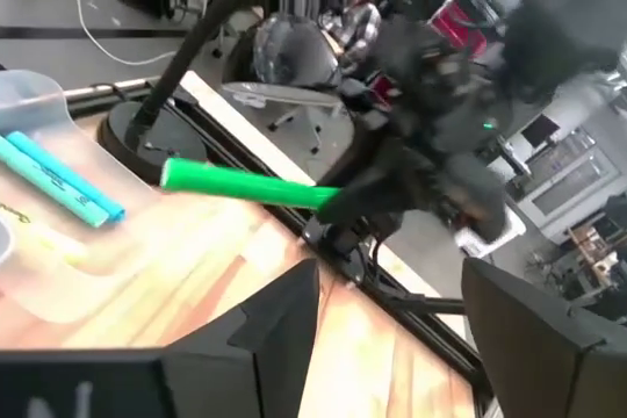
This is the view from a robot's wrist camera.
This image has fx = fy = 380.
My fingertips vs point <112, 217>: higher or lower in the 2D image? lower
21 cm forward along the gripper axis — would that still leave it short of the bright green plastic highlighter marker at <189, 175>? no
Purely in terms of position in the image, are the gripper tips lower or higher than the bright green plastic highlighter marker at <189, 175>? lower
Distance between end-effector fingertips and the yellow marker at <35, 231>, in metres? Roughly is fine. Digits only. 0.35
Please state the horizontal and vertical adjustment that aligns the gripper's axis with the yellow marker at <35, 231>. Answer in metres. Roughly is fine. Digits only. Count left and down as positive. [0.29, 0.07]
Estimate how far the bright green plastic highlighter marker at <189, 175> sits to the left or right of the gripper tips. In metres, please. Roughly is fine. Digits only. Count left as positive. 0.10
